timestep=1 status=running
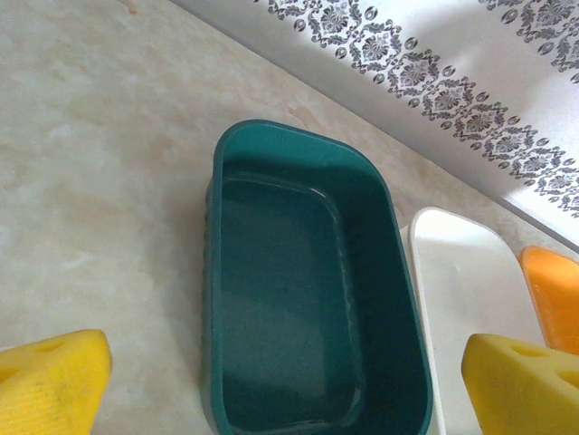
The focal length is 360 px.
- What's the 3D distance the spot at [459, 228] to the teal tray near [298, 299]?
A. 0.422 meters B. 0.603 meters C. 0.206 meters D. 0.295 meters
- C
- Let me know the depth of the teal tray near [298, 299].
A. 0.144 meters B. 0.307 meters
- B
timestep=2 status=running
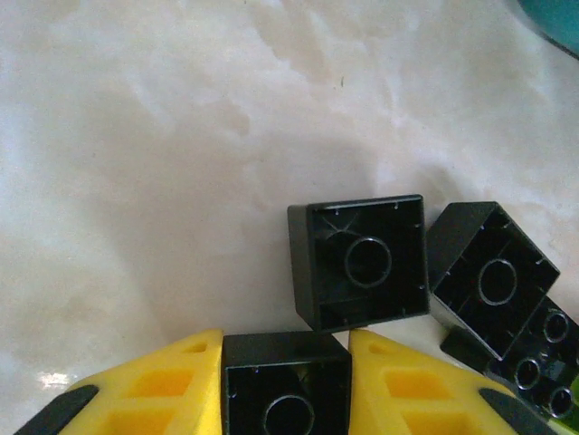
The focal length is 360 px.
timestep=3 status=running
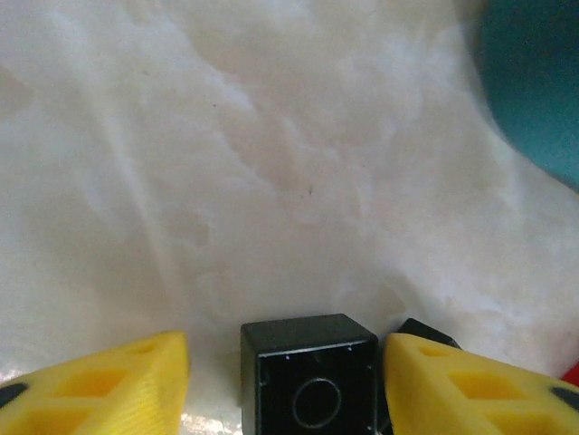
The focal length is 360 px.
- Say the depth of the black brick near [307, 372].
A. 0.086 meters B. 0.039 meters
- A
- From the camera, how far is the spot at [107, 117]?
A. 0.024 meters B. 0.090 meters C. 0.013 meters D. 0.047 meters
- B
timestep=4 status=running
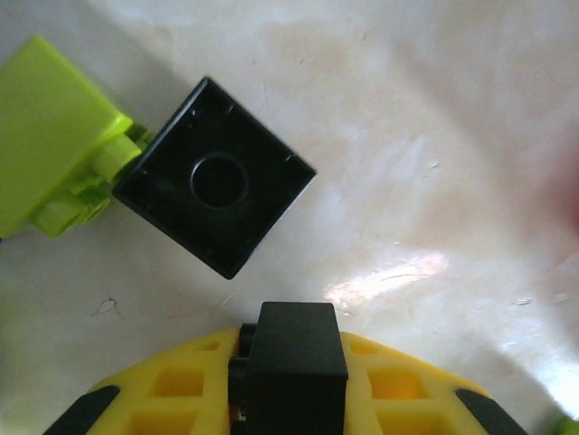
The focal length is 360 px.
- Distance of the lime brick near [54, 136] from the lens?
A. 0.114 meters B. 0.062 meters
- B
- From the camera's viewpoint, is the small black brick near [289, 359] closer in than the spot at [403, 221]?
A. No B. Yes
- B
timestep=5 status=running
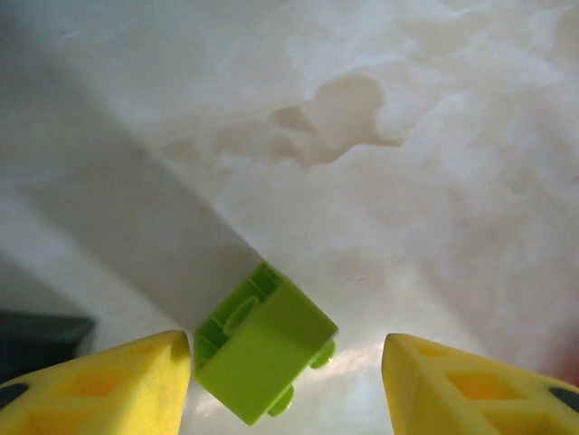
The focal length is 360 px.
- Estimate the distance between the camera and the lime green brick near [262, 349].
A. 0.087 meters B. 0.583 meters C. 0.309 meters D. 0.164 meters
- A
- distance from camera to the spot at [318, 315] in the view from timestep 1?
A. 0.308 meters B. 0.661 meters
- A
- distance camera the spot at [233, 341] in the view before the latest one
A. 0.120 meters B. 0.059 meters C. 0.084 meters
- C
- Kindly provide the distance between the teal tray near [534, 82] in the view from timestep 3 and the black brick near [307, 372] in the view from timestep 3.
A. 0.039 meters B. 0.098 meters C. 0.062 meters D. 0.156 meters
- B
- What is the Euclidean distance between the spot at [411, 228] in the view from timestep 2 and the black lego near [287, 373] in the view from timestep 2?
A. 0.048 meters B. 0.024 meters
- A
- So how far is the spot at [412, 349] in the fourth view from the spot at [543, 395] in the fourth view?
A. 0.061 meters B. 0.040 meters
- A
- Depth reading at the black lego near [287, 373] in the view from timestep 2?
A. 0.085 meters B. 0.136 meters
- A
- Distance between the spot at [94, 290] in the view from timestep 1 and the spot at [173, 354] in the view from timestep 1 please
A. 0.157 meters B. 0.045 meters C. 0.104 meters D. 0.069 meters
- D
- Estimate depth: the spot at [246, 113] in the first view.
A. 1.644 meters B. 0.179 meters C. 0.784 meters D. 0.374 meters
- D
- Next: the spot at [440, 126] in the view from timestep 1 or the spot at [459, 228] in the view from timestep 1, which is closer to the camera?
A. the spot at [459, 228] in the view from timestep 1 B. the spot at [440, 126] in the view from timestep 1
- A
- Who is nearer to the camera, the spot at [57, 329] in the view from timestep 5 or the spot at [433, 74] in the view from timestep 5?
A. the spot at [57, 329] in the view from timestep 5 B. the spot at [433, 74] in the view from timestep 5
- A
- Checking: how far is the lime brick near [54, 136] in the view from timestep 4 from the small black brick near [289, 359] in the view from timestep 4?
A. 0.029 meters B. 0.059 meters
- B
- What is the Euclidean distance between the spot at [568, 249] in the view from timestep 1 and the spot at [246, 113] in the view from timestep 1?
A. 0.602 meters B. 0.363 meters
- A
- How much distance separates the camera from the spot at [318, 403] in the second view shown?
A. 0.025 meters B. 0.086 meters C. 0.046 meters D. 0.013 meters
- B
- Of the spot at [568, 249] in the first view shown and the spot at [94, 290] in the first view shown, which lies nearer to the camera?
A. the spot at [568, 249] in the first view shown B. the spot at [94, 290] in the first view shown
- B
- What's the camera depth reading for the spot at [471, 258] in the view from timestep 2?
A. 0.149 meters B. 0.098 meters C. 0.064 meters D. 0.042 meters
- B
